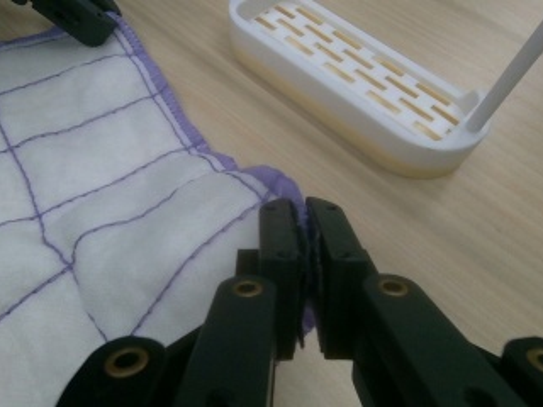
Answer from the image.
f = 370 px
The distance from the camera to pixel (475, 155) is 20.8 cm.
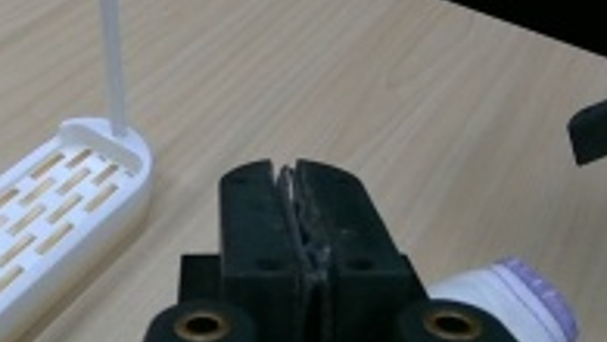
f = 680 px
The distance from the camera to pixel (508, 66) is 46.9 cm.
